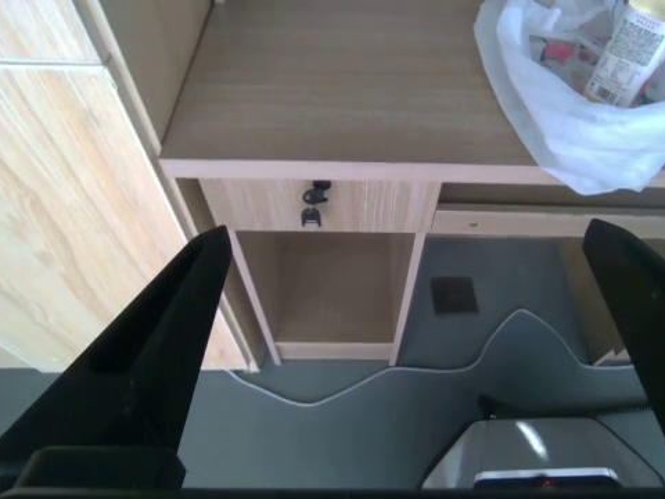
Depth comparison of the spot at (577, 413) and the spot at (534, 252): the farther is the spot at (534, 252).
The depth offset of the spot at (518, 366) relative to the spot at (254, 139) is 56.6 cm.
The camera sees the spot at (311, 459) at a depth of 100.5 cm.
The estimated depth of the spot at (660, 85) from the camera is 53.5 cm.
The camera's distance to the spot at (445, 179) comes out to 52.7 cm.
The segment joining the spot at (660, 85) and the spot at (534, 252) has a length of 81.5 cm.
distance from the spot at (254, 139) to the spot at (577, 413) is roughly 97.6 cm
